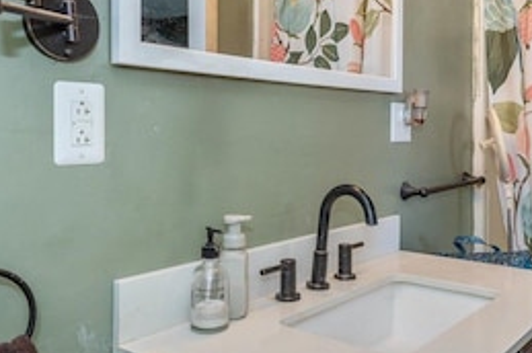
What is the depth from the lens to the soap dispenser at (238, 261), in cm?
100.2
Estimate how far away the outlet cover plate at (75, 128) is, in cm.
84.2
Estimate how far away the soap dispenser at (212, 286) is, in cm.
95.6
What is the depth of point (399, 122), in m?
1.589
